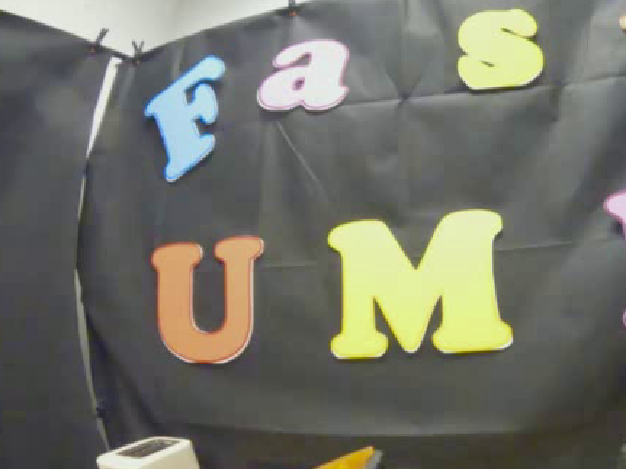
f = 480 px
Is the gap between the camera and the spot at <384, 93> smaller than 180 centimetres? Answer in JSON.
Answer:
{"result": true}
Is the gap between the camera and the spot at <366, 436> smaller than 200 centimetres? Answer in JSON.
Answer:
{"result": true}
Is the gap between the camera and the spot at <439, 57> smaller than 50 centimetres? Answer in JSON.
Answer:
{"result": false}
Is the gap between the camera and the spot at <455, 328> smaller than 40 centimetres? Answer in JSON.
Answer:
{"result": false}
Is the gap between the camera and the spot at <298, 48> smaller than 50 centimetres? Answer in JSON.
Answer:
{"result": false}
Is the gap between the camera and the spot at <291, 57> smaller than 50 centimetres? Answer in JSON.
Answer:
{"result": false}
what depth is the spot at <180, 102> at
(Unit: centimetres) Answer in JSON.
Answer:
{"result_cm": 119.3}
